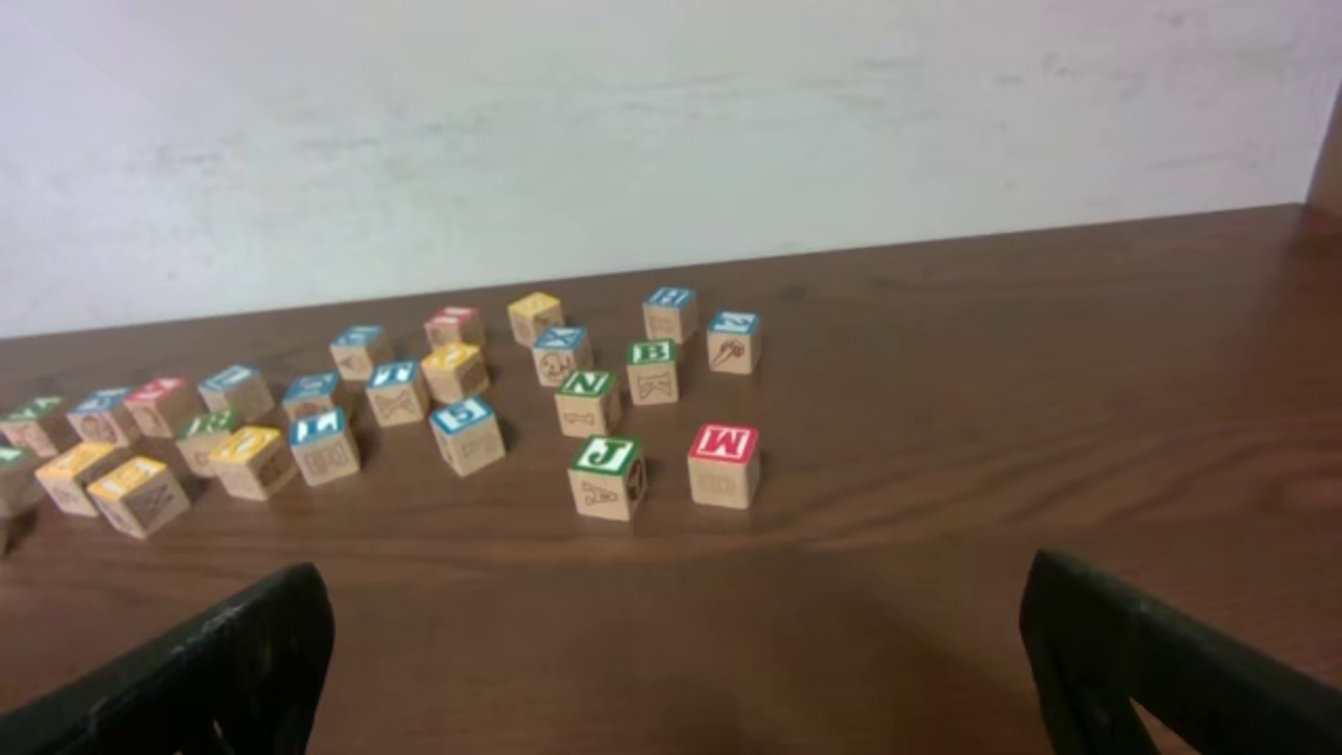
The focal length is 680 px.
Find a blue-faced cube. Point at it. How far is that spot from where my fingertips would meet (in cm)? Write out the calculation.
Where the fingertips would meet: pixel (662, 624), depth: about 9.5 cm
Blue-faced cube: pixel (734, 332), depth: about 43.8 cm
Forward = object depth - fingertip depth = 43.8 - 9.5 = 34.3 cm
Right of the fingertips: about 4.6 cm
Down from the fingertips: about -6.2 cm
Distance = sqrt(forward^2 + right^2 + down^2) = sqrt(34.3^2 + 4.6^2 + (-6.2)^2) = 35.2 cm
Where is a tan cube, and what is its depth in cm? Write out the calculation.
Pixel: (137, 493)
Opposite edges: (118, 465), (159, 526)
Size in the image = sqrt((159 - 118)^2 + (526 - 465)^2) = 73 px
Physical size: about 4.3 cm
Distance = focal length * physical size / size in the image = 680 * 4.3 / 73 = 40.1 cm
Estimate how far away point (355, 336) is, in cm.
49.4
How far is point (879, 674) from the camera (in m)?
0.258
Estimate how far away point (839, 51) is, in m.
0.522
